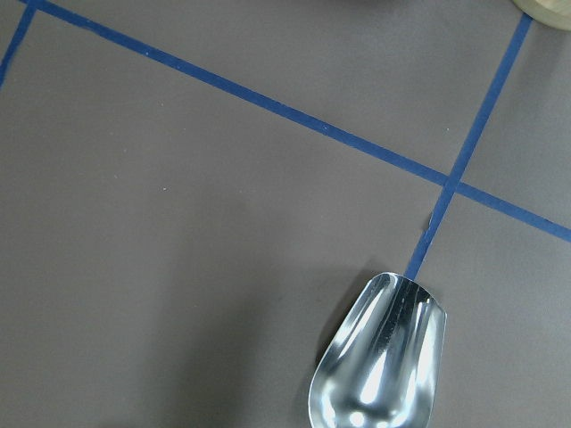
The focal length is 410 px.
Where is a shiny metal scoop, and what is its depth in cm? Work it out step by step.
Location: (376, 376)
Edges: (330, 346), (438, 363)
Size in pixels = sqrt((438 - 330)**2 + (363 - 346)**2) = 109 px
Physical size ~ 9.1 cm
Distance from the camera = focal length * physical size / size in pixels = 410 * 9.1 / 109 = 34.2 cm
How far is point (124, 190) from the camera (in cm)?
36.0
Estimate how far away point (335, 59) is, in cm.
35.6
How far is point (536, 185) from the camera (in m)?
0.352
